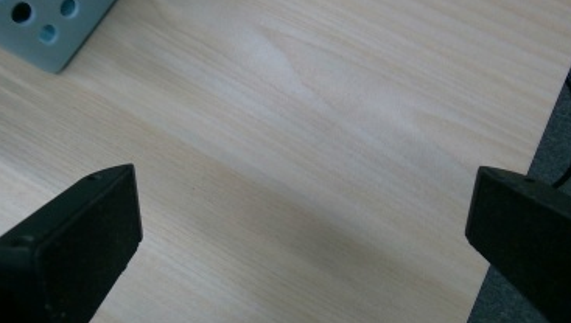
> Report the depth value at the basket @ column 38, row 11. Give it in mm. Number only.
132
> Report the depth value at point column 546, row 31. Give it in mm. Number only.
173
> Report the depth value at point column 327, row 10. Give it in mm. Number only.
172
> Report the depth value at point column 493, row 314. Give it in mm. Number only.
785
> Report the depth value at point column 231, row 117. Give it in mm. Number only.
161
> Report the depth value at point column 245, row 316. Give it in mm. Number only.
147
